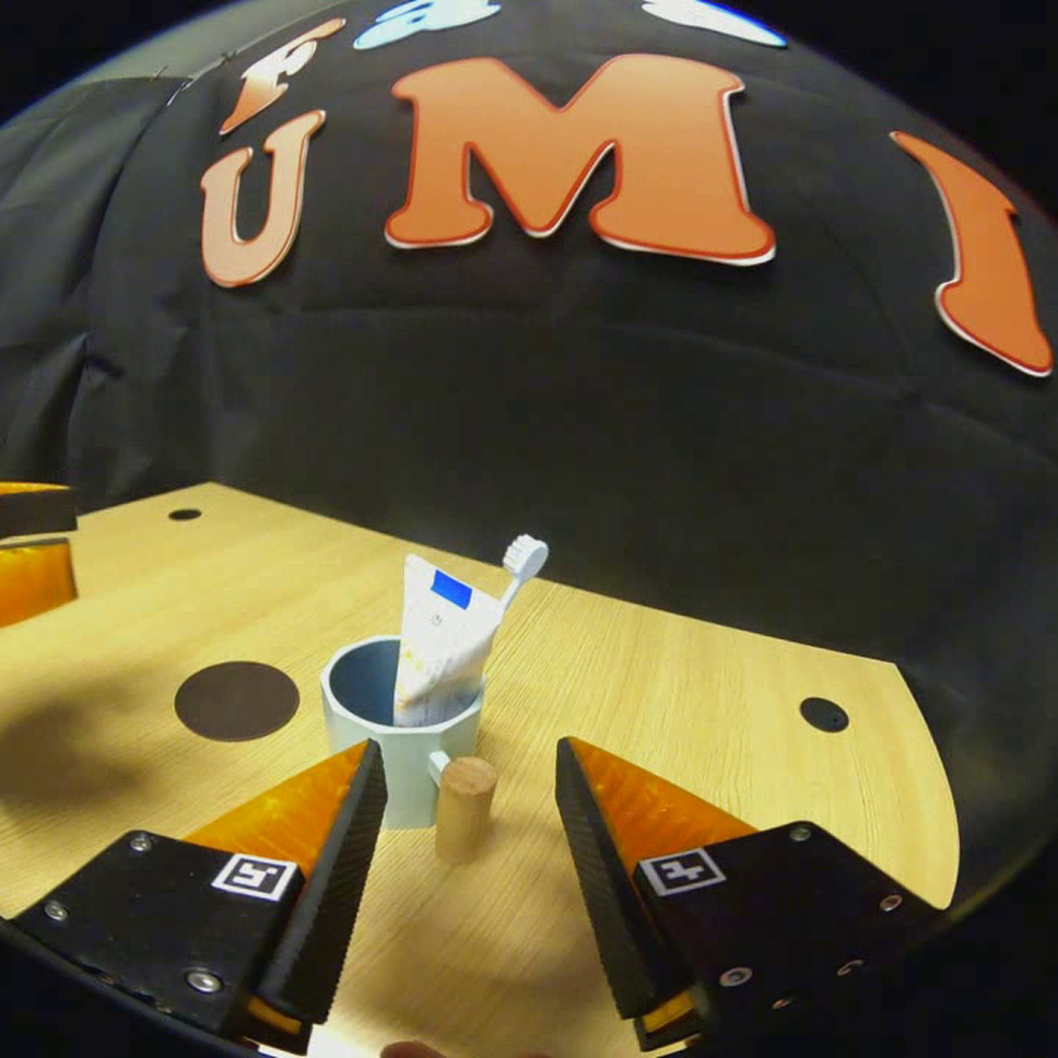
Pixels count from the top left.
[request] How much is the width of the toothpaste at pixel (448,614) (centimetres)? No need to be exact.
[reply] Approximately 3 cm
